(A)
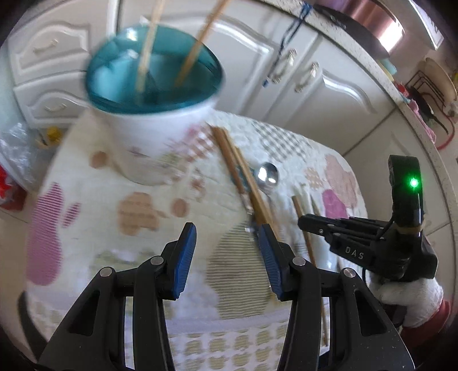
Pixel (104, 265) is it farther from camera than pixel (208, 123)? no
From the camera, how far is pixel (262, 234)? 11.2 centimeters
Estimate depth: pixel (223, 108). 47.1 centimeters
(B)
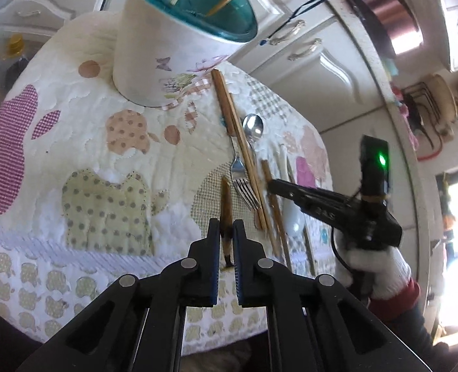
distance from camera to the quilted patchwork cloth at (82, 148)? 13.6 centimeters
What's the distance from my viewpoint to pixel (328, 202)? 18.7 centimeters
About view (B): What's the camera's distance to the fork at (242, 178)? 24.8 centimeters
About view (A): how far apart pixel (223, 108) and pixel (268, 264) 46.7 centimeters
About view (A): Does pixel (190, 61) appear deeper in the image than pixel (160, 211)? no
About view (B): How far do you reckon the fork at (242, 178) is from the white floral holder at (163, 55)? 16.9 centimeters
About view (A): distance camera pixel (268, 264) 9.1 centimeters
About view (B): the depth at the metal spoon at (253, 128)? 26.6 centimeters
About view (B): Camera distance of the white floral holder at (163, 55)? 11.7 centimeters
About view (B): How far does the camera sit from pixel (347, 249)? 18.4 centimeters
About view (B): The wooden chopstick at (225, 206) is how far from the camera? 15.0 centimeters
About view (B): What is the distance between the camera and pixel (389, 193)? 15.3 centimeters
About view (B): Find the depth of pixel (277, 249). 26.0 centimeters
